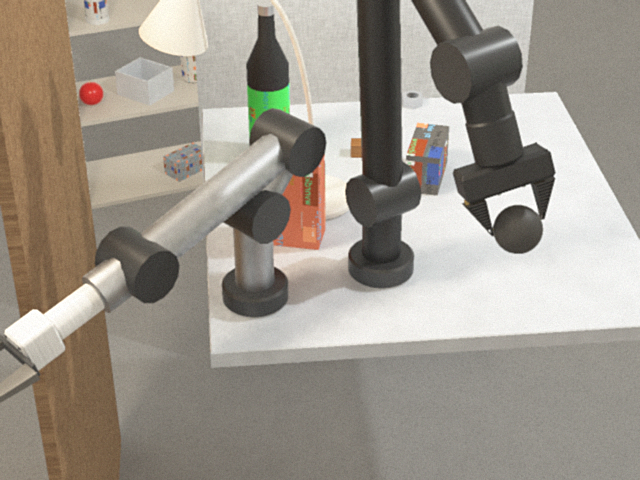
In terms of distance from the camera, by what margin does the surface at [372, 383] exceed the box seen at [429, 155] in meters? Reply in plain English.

The surface at [372, 383] sits 0.96 meters further back.

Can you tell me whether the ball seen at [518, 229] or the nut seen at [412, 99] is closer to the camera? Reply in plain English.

Should be the ball.

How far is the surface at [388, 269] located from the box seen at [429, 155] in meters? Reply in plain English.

Straight line: 0.30 meters.

